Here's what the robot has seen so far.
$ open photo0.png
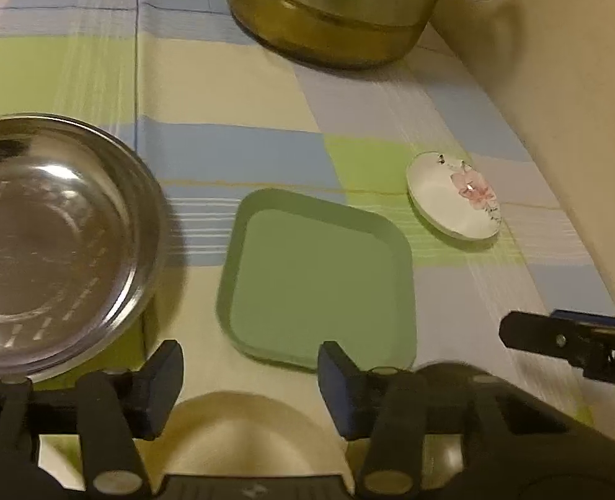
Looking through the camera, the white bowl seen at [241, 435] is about 0.26m away.
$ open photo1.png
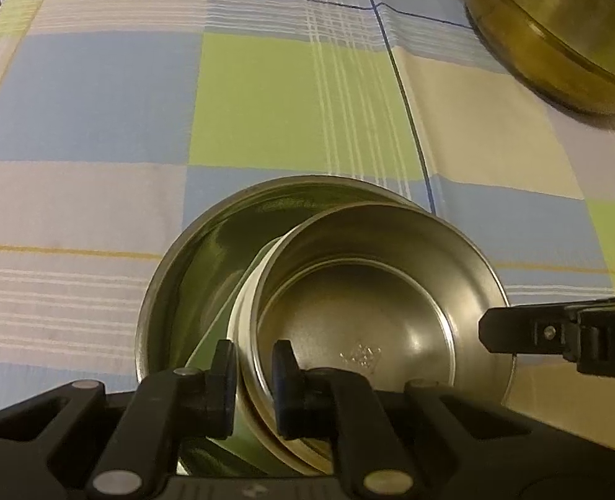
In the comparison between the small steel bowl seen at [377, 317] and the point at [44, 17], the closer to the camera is the small steel bowl seen at [377, 317].
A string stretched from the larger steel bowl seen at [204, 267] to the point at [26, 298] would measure 0.12m.
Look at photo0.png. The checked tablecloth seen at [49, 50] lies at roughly 0.40m from the camera.
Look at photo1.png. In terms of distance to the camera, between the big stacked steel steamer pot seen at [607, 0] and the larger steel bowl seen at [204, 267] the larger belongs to the big stacked steel steamer pot.
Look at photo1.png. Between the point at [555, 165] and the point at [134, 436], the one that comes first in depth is the point at [134, 436].
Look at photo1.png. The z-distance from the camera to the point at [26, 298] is 0.25m.
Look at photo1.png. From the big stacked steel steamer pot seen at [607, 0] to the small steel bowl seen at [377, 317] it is 0.36m.
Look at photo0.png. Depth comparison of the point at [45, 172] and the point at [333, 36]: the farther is the point at [333, 36].
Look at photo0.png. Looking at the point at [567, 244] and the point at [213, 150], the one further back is the point at [567, 244].
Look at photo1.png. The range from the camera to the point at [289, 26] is 0.40m.
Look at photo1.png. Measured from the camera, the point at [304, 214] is 0.28m away.
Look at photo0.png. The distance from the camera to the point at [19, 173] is 0.29m.
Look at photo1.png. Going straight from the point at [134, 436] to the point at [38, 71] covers 0.37m.
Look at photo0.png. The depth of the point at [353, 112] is 0.47m.
